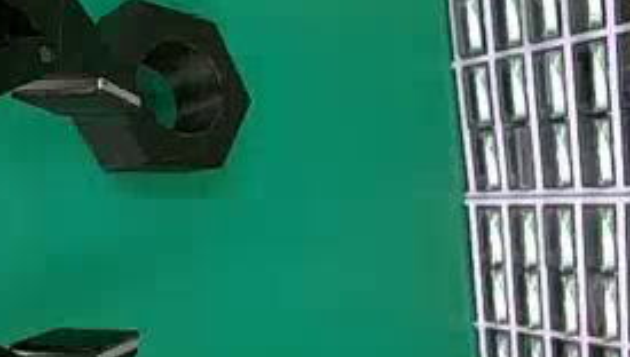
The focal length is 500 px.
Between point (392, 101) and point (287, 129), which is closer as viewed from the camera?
point (287, 129)

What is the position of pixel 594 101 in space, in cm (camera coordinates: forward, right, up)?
(49.6, 28.8, 7.9)

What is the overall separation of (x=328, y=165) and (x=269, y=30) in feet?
0.39

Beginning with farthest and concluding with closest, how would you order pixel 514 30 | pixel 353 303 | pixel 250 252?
pixel 514 30, pixel 353 303, pixel 250 252

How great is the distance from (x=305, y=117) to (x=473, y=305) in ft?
1.19

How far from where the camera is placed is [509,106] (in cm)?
56.4

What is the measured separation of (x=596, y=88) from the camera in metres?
0.49

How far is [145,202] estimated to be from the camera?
1.015 feet

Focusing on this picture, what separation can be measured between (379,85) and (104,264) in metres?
0.31

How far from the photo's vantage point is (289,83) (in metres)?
0.41

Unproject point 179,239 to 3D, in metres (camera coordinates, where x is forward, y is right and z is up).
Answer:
(0.323, -0.086, -0.040)

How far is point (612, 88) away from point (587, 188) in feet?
0.35

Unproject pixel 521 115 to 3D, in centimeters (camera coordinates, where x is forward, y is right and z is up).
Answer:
(55.1, 23.4, 7.1)

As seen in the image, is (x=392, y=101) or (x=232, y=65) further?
(x=392, y=101)

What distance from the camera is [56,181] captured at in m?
0.27

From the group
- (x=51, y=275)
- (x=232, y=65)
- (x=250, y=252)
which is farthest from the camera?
(x=250, y=252)

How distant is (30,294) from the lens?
0.849 feet

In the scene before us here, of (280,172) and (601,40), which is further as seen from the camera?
(601,40)

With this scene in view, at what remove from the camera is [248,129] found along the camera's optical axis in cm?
37.2

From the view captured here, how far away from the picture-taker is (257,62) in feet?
1.27

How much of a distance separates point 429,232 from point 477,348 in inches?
7.84

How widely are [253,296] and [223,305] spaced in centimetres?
2.6

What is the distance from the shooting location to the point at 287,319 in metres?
0.38
